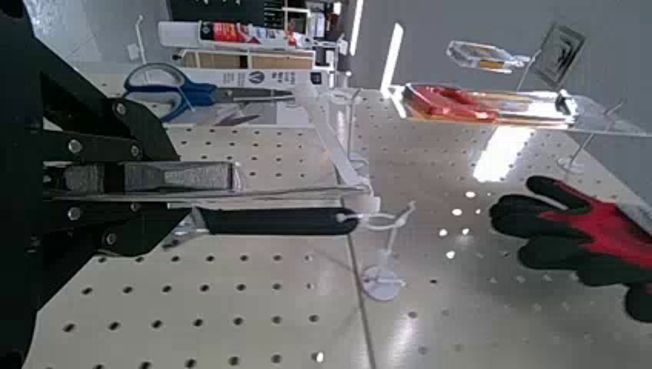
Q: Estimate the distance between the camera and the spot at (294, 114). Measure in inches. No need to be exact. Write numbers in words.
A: thirteen inches
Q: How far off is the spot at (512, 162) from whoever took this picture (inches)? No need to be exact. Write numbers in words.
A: eighteen inches
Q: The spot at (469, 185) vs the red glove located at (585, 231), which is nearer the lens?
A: the red glove located at (585, 231)
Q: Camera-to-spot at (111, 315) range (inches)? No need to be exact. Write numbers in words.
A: ten inches
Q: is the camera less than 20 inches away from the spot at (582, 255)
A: yep
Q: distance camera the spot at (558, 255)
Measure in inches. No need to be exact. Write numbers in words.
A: nine inches
